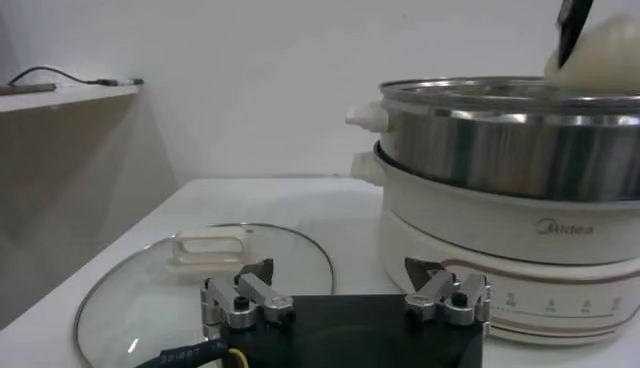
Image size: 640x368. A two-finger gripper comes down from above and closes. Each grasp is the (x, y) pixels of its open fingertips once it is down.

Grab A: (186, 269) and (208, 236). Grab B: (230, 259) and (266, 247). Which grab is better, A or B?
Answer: A

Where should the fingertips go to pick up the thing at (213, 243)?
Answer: [[244, 264], [253, 243]]

